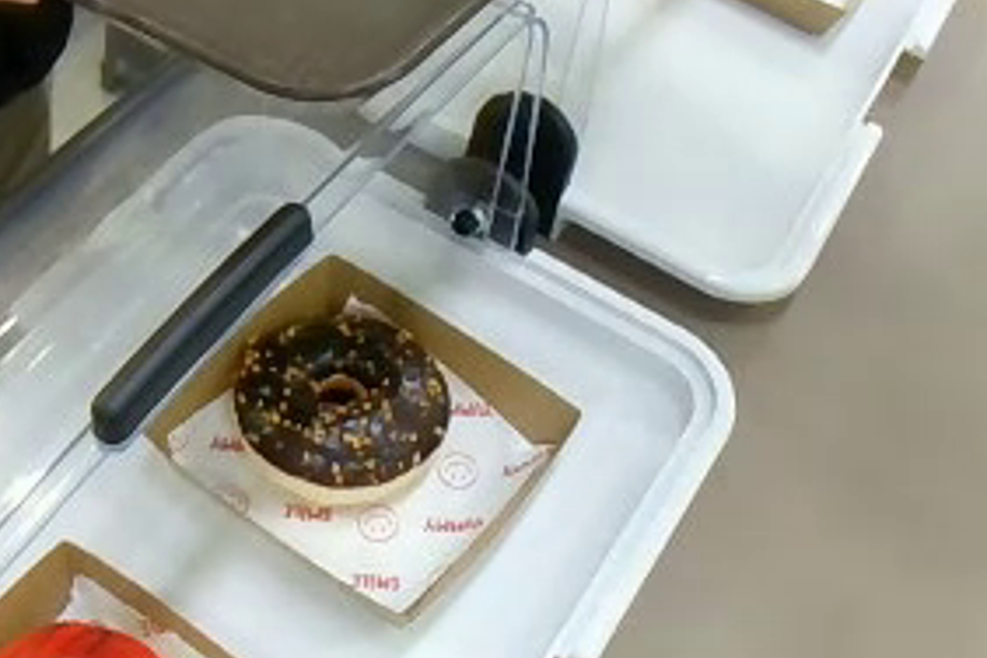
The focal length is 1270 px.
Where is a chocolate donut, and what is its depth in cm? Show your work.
Pixel: (337, 397)
Edges: (236, 409), (449, 409)
Size in pixels = 449 - 236 = 213 px
Physical size ≈ 9.1 cm
Depth = focal length · physical size / size in pixels = 1270 · 9.1 / 213 = 54.3 cm
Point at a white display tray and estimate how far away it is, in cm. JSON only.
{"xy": [726, 134], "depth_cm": 69.9}
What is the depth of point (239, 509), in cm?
51.5
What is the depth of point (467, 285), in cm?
60.2
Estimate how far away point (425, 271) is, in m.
0.601
